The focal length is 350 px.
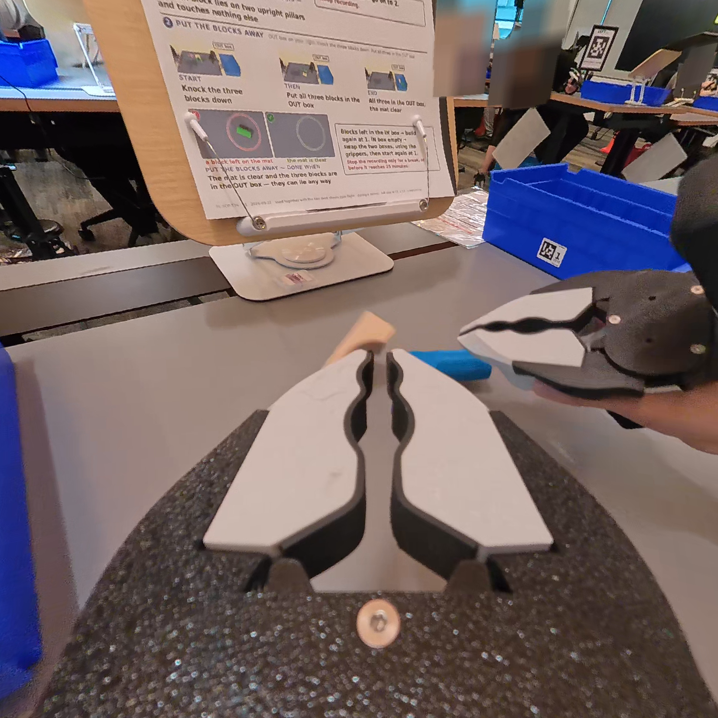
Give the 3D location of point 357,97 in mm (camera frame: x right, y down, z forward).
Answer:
(1, -263, 378)

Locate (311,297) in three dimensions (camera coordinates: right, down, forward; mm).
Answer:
(-56, -73, 446)

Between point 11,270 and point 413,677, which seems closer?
point 413,677

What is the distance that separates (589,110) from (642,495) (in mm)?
3399

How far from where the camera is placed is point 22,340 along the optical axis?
0.372 m

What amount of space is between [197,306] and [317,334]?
0.145m

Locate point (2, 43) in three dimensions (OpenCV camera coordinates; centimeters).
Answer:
(-101.7, -89.9, 115.4)

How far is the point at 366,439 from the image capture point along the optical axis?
28.5 cm

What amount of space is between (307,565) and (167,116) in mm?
369

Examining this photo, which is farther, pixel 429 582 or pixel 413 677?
pixel 429 582

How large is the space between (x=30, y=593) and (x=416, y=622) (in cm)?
24.9

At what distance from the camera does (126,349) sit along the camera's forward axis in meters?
0.357

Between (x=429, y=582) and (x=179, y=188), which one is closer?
(x=429, y=582)

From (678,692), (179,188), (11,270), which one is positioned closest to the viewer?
(678,692)

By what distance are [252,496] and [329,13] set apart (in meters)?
0.447

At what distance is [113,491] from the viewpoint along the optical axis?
0.805ft

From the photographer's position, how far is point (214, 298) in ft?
1.439

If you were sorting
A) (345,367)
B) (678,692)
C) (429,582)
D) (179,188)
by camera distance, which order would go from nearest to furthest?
1. (678,692)
2. (345,367)
3. (429,582)
4. (179,188)

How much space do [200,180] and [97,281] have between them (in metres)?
0.220

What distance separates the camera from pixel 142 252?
1.673 feet

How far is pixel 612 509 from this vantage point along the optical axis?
0.243 meters

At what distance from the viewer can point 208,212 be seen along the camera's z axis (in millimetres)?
327

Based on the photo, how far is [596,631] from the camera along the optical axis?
46 mm
